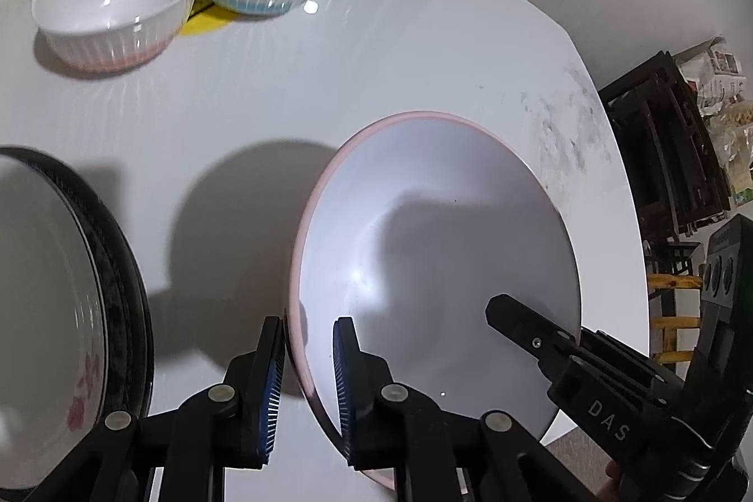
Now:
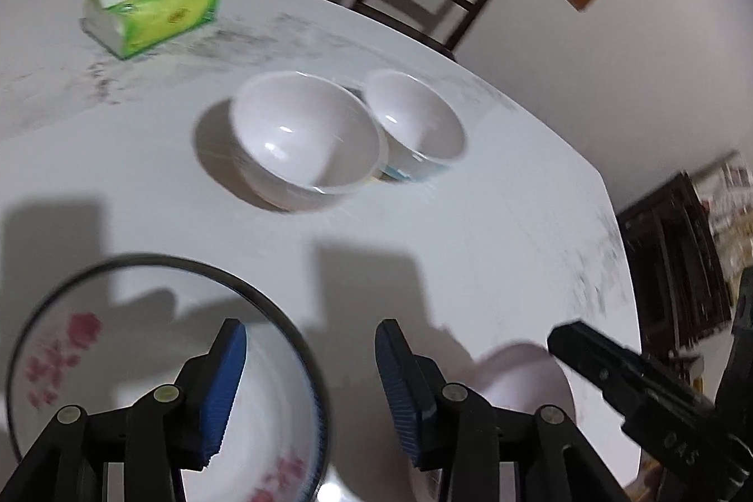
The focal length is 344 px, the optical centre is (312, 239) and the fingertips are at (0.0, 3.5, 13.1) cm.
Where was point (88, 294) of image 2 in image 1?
out of view
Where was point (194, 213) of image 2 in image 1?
[25, 108]
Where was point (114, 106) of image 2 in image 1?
out of view
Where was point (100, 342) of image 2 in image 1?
out of view
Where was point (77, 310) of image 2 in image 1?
out of view
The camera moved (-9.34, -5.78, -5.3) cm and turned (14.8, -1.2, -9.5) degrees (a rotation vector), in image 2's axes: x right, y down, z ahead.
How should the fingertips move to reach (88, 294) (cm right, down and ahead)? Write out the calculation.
Match in image 1: out of view, so can't triangulate
Depth ≈ 15.8 cm
Right of the camera ≈ -12.3 cm
Down from the camera ≈ 3.0 cm
Offset = (right, down, depth) - fingertips = (-12.3, 3.0, 15.8) - (0.0, 3.5, 13.1) = (-12.3, -0.5, 2.7) cm
If I closed now, would that point be between the fingertips? no
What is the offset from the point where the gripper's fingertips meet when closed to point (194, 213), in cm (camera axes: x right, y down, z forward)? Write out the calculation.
Match in image 1: (25, 108)
Lens distortion: too large to triangulate
Depth ≈ 24.0 cm
Right of the camera ≈ -8.5 cm
Down from the camera ≈ -1.9 cm
Offset = (right, down, depth) - fingertips = (-8.5, -1.9, 24.0) - (0.0, 3.5, 13.1) = (-8.5, -5.4, 10.9) cm
If I closed now, would that point be between the fingertips? no
